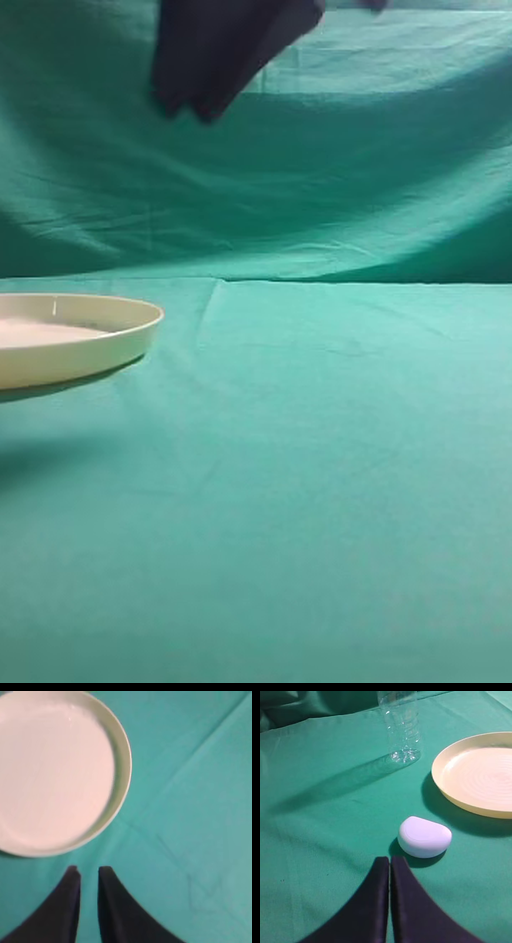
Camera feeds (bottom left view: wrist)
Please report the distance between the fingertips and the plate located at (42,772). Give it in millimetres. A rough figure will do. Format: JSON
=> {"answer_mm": 203}
